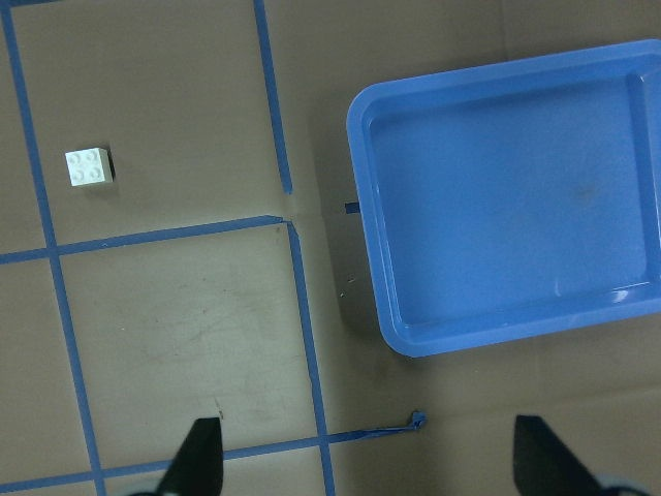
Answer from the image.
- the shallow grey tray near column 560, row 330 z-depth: Can't see any shallow grey tray.
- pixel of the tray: column 511, row 197
